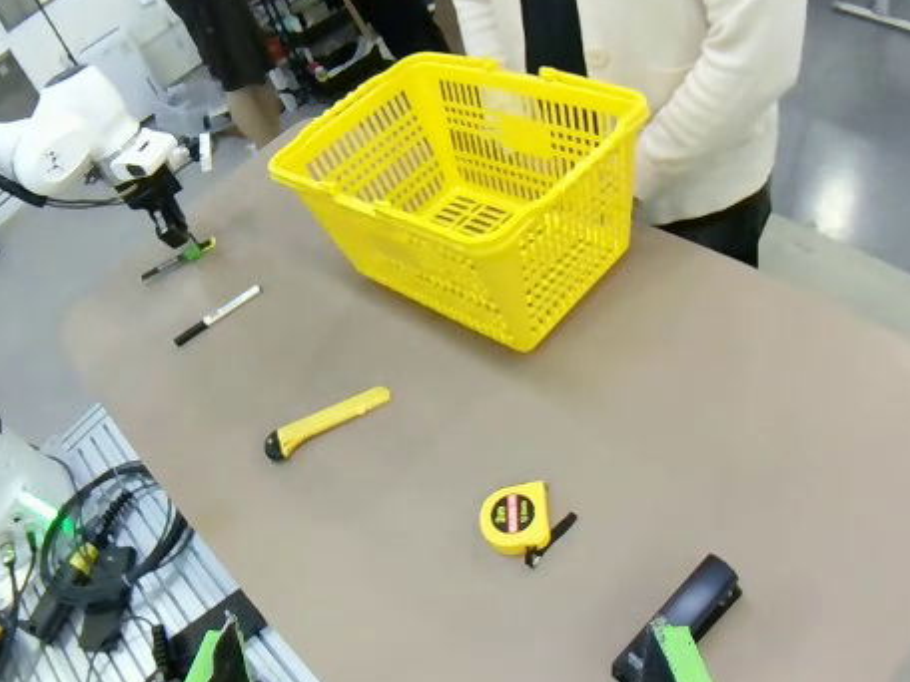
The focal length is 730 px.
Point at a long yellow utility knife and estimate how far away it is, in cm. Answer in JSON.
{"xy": [282, 443], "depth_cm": 74.5}
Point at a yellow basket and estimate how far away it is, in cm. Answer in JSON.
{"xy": [471, 184], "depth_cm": 91.0}
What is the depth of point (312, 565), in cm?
66.6
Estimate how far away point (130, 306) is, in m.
1.028
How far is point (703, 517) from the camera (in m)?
0.577
